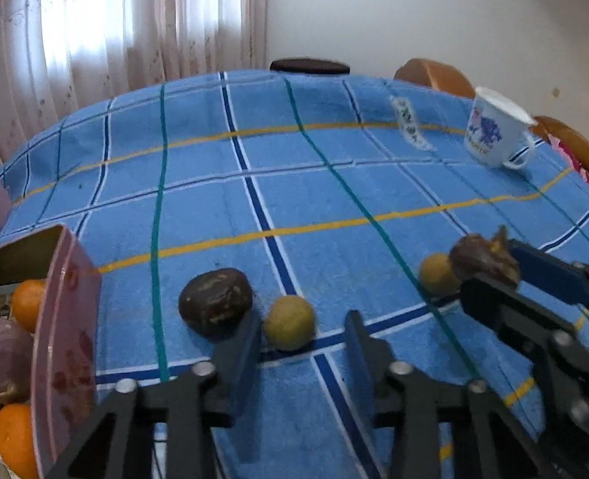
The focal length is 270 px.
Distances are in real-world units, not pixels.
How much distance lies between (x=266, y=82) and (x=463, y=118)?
319 millimetres

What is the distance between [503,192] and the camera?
0.802 ft

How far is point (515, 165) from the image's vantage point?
0.275m

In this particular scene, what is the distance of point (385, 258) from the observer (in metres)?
0.167

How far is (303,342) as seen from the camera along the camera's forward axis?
0.115m

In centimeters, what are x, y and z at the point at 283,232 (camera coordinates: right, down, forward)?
(-0.8, -0.5, 17.8)

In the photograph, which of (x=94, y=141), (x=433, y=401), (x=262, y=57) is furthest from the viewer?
(x=262, y=57)

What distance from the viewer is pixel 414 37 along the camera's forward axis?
1600 mm

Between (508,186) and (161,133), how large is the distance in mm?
435

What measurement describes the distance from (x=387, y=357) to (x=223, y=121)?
0.930 ft

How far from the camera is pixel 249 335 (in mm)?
100

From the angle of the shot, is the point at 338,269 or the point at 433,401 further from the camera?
the point at 338,269

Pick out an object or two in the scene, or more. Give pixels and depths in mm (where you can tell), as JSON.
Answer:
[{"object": "purple fruit", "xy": [4, 356]}, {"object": "small yellow-green fruit", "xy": [289, 322], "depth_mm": 111}, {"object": "dark brown fruit", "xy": [215, 302], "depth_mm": 115}, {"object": "pink tin", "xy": [67, 323]}, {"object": "blue checked tablecloth", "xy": [310, 197], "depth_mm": 206}]

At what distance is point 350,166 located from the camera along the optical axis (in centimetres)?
24.5

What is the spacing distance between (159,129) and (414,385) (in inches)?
12.71

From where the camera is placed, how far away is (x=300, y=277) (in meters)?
0.153

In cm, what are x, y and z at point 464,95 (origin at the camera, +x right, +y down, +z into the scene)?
(80.8, -70.7, 94.9)

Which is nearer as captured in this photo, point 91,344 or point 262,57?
point 91,344
